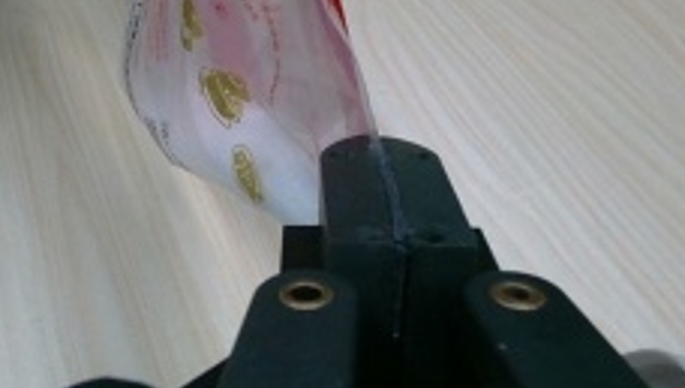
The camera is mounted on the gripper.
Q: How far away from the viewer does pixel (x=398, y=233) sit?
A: About 8.6 cm.
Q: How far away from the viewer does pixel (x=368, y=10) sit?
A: About 39.3 cm.
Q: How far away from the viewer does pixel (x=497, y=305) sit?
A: About 7.4 cm.
